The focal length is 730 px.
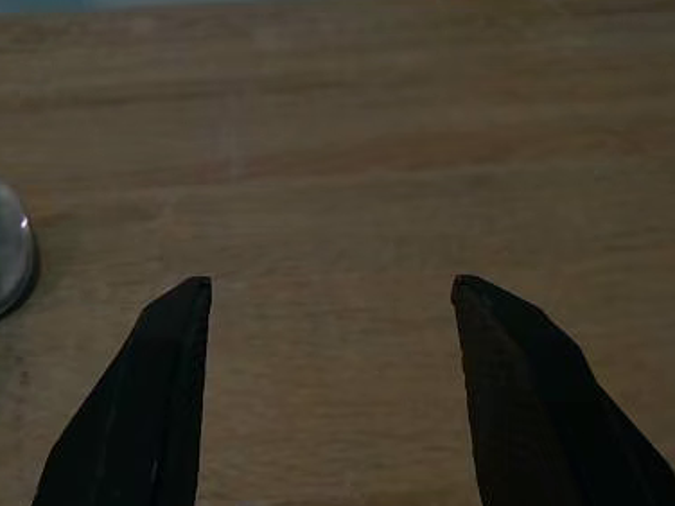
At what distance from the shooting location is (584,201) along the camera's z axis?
0.291 m

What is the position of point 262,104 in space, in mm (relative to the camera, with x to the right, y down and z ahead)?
(-36, -71, 343)

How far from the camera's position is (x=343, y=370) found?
217mm

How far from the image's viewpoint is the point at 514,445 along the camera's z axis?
87 millimetres

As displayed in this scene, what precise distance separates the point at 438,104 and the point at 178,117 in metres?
0.123

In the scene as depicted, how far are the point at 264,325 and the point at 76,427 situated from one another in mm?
157

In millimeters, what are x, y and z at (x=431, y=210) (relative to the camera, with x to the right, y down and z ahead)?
(35, -16, 282)

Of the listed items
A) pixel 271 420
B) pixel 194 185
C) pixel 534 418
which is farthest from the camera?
pixel 194 185

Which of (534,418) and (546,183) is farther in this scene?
(546,183)

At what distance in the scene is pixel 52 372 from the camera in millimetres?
212

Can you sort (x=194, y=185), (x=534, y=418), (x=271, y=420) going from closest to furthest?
(x=534, y=418), (x=271, y=420), (x=194, y=185)

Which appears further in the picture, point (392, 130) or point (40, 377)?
point (392, 130)

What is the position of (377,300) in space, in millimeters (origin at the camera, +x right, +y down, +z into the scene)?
(13, 15, 241)

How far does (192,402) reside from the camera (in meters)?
0.086

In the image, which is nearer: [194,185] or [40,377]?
[40,377]

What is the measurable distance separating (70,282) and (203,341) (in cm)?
15.9

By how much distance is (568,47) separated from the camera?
39.9 cm

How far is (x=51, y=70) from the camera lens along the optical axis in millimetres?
374

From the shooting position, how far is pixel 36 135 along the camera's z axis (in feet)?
1.053

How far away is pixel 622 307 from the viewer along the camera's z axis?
24.6 cm

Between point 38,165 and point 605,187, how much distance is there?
0.771 feet

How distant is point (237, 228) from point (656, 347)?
5.60 inches
